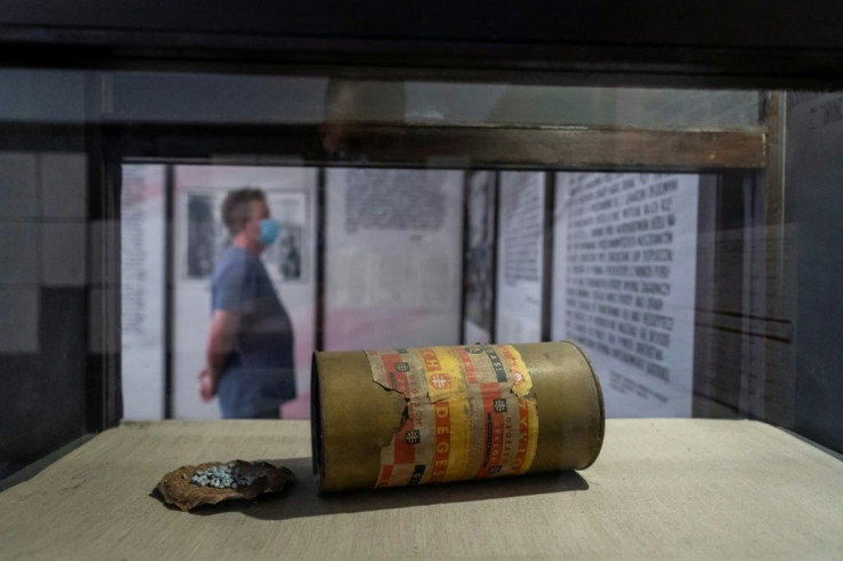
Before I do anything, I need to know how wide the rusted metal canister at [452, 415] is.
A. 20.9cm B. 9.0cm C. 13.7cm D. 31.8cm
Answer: C
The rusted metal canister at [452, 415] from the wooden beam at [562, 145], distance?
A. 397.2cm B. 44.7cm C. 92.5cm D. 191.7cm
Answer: B
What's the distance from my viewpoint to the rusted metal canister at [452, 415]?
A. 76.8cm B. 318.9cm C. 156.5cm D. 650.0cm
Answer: A
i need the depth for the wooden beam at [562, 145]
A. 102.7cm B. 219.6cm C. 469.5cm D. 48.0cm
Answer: A
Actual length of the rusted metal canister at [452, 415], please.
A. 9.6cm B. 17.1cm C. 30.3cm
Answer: C
